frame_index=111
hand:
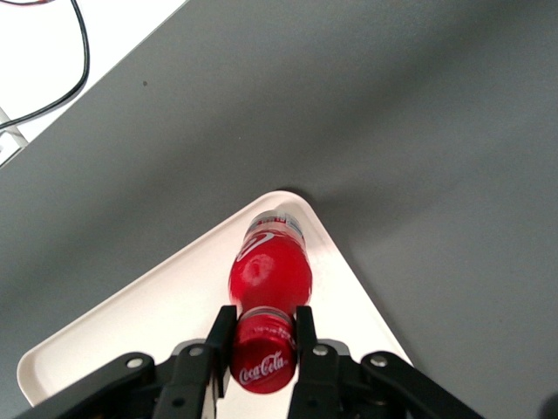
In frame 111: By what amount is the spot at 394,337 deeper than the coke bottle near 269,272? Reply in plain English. by 15.3 centimetres
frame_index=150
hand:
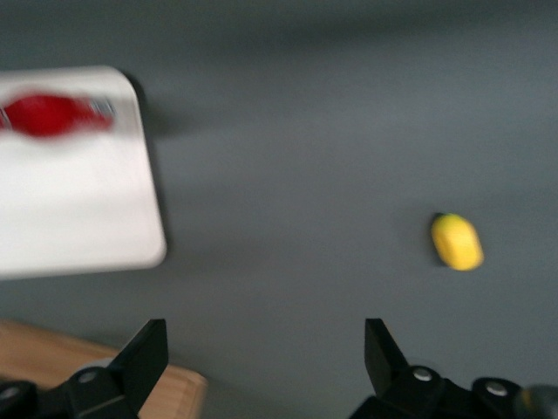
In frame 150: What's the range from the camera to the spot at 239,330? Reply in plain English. I'd say 52.5 centimetres.
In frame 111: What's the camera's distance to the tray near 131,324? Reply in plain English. About 34.7 centimetres from the camera.
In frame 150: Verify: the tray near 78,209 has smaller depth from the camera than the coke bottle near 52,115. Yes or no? no
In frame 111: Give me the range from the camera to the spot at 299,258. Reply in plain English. That's 18.0 centimetres.
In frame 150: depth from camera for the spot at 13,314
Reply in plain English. That's 50.9 centimetres.
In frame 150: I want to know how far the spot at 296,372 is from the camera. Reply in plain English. That's 55.0 centimetres.
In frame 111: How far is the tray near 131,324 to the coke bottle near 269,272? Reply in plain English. Close to 25.3 centimetres.
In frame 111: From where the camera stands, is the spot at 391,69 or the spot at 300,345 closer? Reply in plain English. Going with the spot at 300,345.
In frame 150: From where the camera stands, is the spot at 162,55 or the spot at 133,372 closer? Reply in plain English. Going with the spot at 133,372.
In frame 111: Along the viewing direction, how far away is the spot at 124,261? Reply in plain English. Around 34.3 centimetres.
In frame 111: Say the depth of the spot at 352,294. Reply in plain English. About 31.8 centimetres.
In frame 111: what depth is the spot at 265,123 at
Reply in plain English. Roughly 31.5 centimetres from the viewpoint.
